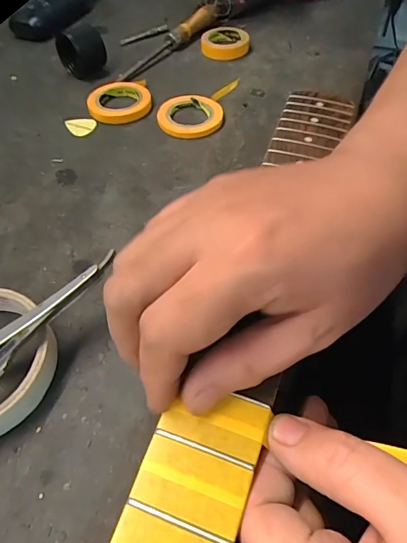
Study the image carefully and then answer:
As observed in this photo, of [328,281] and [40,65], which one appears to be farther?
[40,65]

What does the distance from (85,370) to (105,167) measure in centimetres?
17.4

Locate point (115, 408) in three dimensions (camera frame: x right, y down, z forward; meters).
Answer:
(-0.046, 0.072, 0.211)

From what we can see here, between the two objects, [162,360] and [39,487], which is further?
[39,487]

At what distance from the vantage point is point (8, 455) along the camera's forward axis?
198mm

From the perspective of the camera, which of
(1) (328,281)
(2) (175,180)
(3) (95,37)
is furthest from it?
(3) (95,37)

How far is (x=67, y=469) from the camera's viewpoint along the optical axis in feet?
0.635

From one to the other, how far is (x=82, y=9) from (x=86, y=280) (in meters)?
0.459

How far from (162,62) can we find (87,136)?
0.143 metres

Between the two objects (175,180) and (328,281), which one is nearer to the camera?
(328,281)

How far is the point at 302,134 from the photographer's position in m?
0.306

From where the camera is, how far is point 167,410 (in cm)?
18.3

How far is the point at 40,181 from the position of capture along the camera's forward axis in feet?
1.051

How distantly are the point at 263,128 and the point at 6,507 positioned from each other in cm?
33.0

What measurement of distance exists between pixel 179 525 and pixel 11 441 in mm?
101

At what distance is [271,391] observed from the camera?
0.607 ft

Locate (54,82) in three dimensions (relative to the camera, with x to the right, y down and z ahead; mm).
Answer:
(-158, -200, 421)

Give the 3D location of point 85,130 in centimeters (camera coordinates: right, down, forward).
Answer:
(-10.7, -12.8, 36.0)

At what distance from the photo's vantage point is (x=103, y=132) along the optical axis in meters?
0.359

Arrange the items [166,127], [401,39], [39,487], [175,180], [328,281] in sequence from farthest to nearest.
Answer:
[401,39] → [166,127] → [175,180] → [39,487] → [328,281]

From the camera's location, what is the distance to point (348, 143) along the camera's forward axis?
210 mm

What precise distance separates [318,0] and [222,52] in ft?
0.628

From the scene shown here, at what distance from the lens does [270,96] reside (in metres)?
0.389
